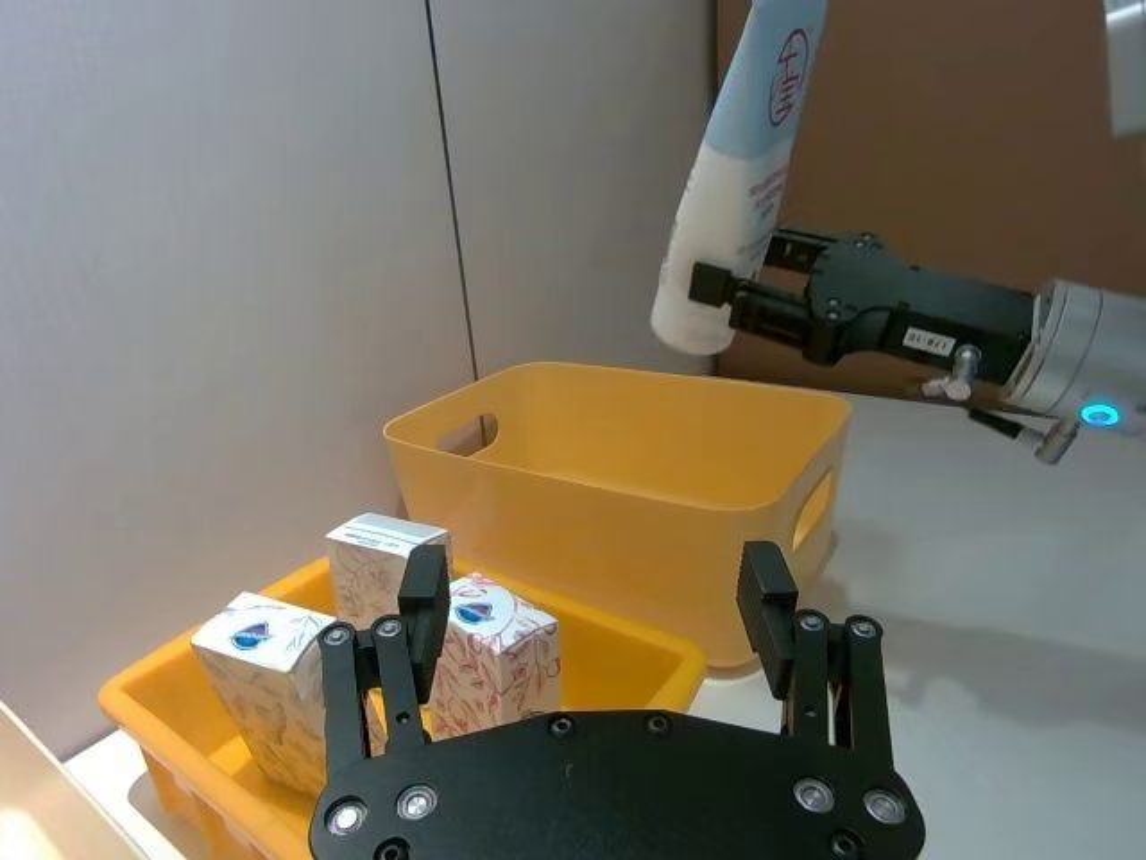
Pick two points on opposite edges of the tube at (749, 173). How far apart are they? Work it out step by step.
True size ≈ 4.3 cm
Opposite edges: (697, 156), (784, 185)
Size in pixels = sqrt((784 - 697)^2 + (185 - 156)^2) = 92 px
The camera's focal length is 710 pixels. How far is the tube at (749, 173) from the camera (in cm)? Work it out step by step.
Distance from the camera = focal length * true size / size in pixels = 710 * 4.3 / 92 = 33.2 cm
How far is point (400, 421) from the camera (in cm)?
52.7
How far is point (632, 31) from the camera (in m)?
0.71
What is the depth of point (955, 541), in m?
0.54
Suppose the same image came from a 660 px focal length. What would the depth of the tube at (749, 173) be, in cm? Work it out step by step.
Distance from the camera = focal length * true size / size in pixels = 660 * 4.3 / 92 = 30.8 cm
